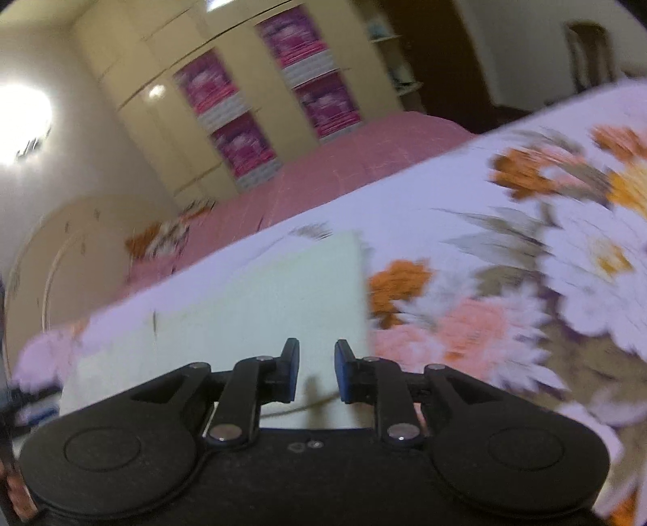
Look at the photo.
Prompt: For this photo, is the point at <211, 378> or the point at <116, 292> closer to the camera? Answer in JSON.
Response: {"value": "point at <211, 378>"}

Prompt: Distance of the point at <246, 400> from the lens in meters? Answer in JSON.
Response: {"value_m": 0.07}

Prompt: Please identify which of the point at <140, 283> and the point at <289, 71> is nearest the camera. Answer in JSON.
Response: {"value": "point at <140, 283>"}

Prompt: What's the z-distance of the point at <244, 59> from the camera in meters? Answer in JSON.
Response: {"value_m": 1.79}

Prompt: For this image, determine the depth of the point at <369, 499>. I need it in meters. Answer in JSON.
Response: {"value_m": 0.04}

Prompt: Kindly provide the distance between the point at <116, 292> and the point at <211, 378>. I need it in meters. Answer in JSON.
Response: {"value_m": 1.71}

